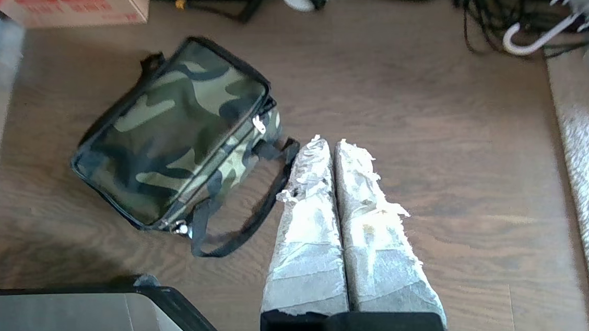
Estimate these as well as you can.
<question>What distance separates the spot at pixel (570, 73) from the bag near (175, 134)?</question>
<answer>The spot at pixel (570, 73) and the bag near (175, 134) are 764 mm apart.</answer>
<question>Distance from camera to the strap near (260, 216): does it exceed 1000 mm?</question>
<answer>No.</answer>
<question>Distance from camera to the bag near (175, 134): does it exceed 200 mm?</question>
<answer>Yes.</answer>
